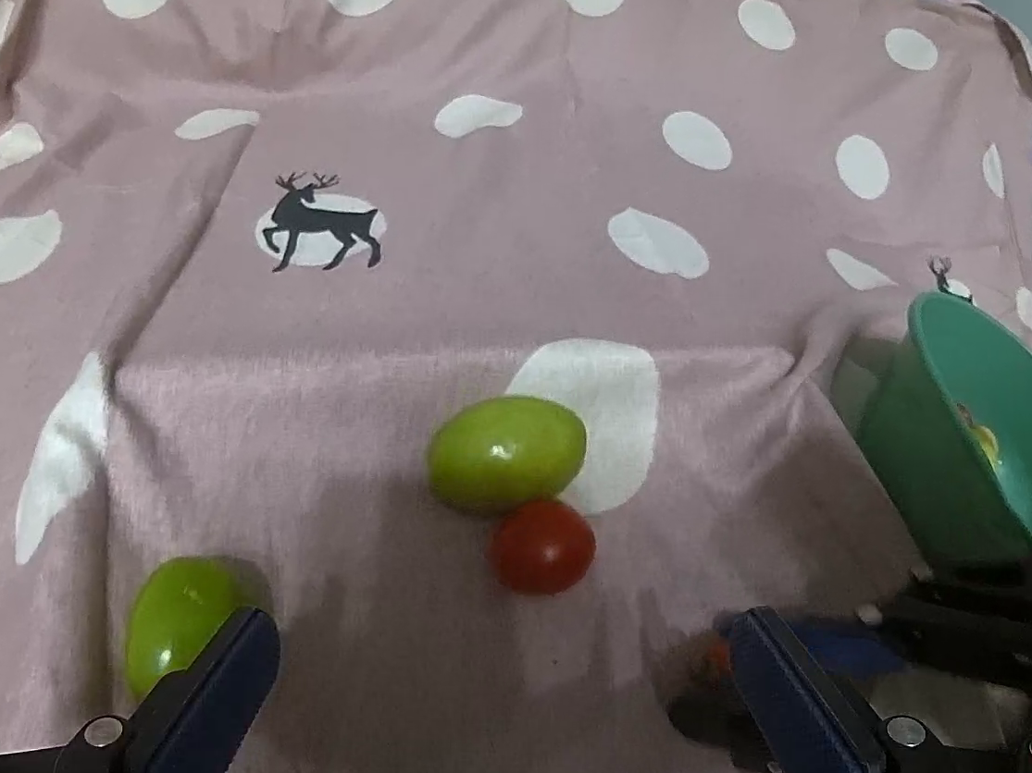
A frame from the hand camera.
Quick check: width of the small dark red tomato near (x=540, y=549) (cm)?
About 3 cm, judging by the image.
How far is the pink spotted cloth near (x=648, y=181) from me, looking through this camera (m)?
Somewhere near 0.38 m.
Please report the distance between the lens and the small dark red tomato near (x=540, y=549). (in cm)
16 cm.
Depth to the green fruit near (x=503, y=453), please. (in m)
Approximately 0.17 m.
